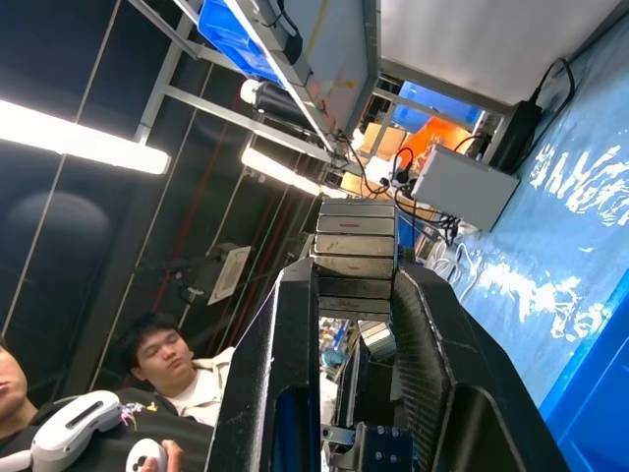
point 599,408 → point 277,65 length (cm) = 50.0
line length point 339,291 to point 274,53 (cm) = 45.8
less depth (point 339,291 vs point 274,53) = point 339,291
depth reading for point 257,102 (cm) = 102.1
nearer of point 599,408 and point 182,372 = point 599,408
range point 182,372 to point 424,61 (cm) = 124.4
